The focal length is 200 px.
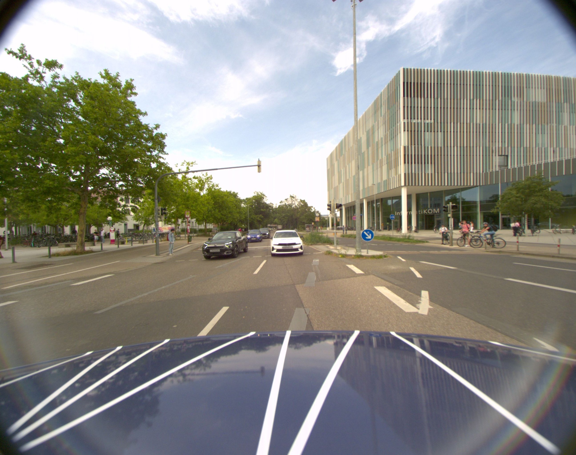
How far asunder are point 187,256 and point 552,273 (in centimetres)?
1748

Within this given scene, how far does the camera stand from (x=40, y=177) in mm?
11253

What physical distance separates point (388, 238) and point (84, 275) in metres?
24.0

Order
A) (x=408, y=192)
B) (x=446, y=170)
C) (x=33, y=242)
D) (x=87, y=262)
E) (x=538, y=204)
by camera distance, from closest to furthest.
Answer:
(x=87, y=262), (x=538, y=204), (x=33, y=242), (x=446, y=170), (x=408, y=192)

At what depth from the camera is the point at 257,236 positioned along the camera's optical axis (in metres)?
23.7

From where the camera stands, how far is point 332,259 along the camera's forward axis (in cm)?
992

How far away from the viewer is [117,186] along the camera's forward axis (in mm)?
15750

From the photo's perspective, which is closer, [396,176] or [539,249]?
[539,249]

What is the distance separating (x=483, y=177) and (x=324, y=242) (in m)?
37.1

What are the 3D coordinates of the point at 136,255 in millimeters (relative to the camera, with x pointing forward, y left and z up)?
(13904, 10508, -1751)

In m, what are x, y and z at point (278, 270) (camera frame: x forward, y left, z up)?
(8.04, 0.42, -1.61)

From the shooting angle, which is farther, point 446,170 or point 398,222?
point 398,222

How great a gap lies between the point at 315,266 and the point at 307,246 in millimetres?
8081

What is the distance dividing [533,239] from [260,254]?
21.2 m

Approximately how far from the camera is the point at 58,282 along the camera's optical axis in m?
7.57

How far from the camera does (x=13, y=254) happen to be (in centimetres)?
1729

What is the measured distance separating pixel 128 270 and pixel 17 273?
406 cm

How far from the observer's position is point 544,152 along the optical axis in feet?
120

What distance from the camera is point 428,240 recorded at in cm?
1926

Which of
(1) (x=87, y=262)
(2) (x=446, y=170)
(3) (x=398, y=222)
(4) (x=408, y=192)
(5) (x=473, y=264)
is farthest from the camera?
(3) (x=398, y=222)

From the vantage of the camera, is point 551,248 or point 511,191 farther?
point 511,191

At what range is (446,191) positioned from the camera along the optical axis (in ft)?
138

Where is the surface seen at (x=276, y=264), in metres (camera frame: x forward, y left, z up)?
(9.21, 0.59, -1.58)
